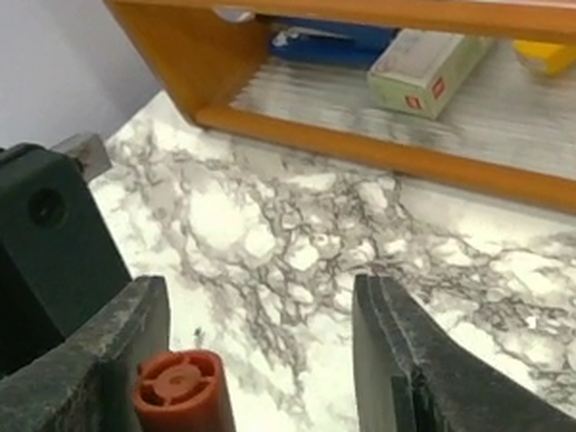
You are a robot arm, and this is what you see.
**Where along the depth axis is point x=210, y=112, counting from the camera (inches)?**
Around 28.0 in

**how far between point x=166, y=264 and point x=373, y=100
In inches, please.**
Around 8.2 in

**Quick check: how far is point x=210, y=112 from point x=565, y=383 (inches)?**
Around 15.1 in

